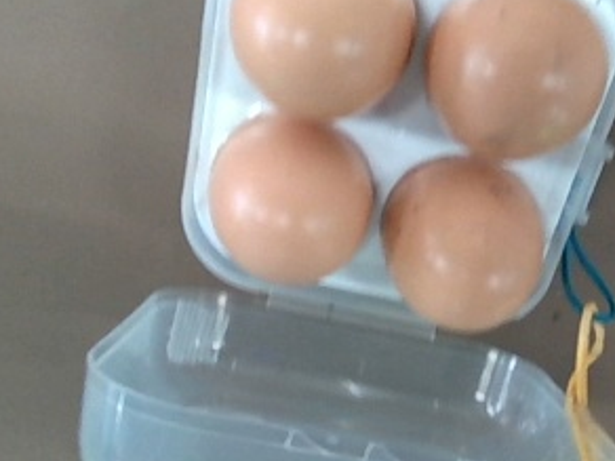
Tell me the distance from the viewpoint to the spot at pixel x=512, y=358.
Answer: 24.8 cm.
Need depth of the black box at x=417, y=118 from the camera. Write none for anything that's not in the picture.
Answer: none
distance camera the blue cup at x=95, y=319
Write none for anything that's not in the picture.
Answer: none
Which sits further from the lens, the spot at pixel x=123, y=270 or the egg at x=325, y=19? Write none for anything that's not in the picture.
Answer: The spot at pixel x=123, y=270.
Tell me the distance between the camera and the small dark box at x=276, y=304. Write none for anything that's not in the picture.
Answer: none
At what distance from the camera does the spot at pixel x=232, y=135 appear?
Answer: 21.2 cm.
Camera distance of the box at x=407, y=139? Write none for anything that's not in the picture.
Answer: 21.0 cm.
